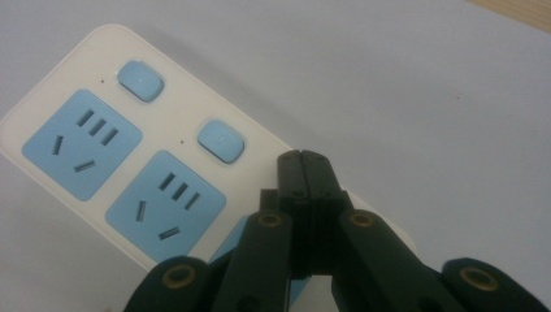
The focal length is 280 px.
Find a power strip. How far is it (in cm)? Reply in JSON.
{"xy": [126, 138], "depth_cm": 11.0}
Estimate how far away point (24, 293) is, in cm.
12.5
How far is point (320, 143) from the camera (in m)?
0.146
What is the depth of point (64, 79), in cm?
11.4
